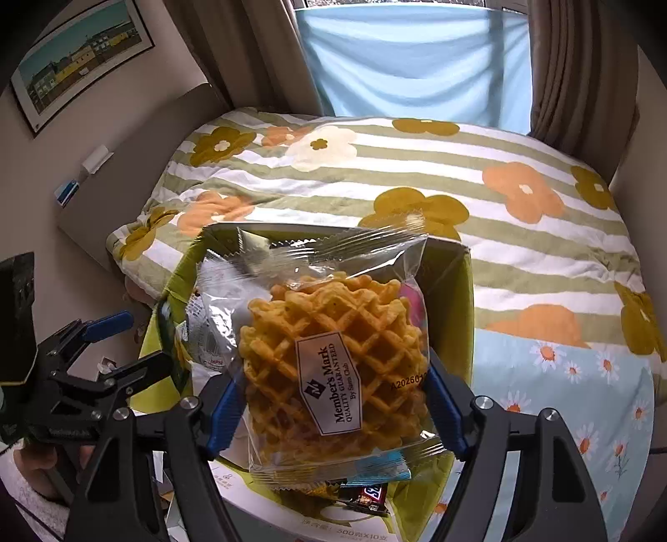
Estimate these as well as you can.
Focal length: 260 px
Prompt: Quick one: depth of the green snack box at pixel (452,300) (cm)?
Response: Somewhere near 18.7 centimeters.

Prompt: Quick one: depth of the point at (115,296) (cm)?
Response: Somewhere near 67.9 centimeters.

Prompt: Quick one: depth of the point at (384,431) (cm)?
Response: Somewhere near 9.2 centimeters.

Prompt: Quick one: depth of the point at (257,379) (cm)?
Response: Somewhere near 9.0 centimeters.

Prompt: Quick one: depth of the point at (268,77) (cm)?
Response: Somewhere near 101.9 centimeters.

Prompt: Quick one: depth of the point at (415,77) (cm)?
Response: Somewhere near 84.0 centimeters.

